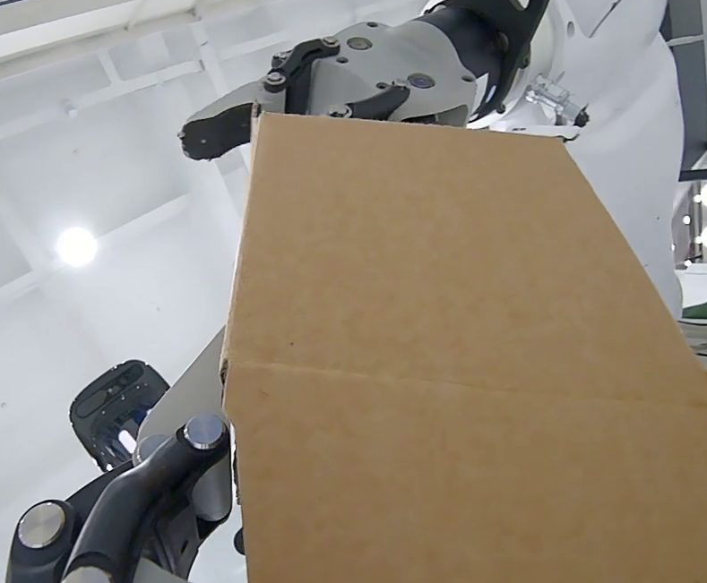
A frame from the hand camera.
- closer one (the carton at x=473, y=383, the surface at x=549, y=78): The carton at x=473, y=383
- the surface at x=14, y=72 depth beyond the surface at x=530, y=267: 97.2 inches
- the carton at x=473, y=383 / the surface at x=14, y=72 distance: 146.4 inches
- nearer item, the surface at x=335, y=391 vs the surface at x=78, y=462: The surface at x=335, y=391
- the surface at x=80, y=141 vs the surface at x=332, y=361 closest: The surface at x=332, y=361
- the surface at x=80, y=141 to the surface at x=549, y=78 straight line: 143.6 inches
